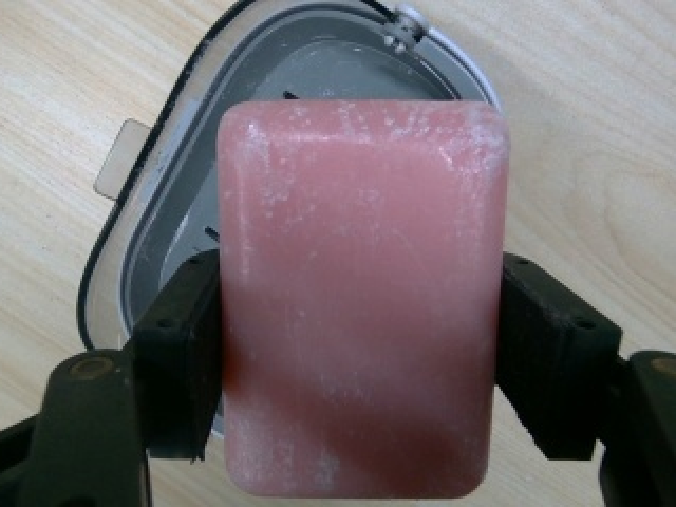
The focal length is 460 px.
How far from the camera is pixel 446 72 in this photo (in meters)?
0.114

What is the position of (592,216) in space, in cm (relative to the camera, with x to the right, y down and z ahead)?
(9.2, -1.3, 17.1)

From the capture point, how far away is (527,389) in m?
0.081

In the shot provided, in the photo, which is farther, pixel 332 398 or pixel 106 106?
pixel 106 106

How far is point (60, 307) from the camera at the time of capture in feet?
0.620

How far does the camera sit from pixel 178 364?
6.8 cm

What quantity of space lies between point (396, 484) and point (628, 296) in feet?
0.446

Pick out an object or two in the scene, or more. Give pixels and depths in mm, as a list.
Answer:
- grey soap dish (186, 212): 145 mm

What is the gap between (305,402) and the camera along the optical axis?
0.084 meters

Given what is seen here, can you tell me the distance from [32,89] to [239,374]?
15.7cm

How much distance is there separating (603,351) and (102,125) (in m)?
0.177

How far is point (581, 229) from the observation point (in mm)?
172

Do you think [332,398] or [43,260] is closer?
[332,398]

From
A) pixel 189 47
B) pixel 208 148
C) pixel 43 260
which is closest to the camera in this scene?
pixel 208 148

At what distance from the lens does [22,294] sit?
0.189m

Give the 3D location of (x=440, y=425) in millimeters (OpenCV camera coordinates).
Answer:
(19, 31, 85)

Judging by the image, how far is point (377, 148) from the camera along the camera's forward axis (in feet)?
0.245

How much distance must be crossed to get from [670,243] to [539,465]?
10.2 centimetres
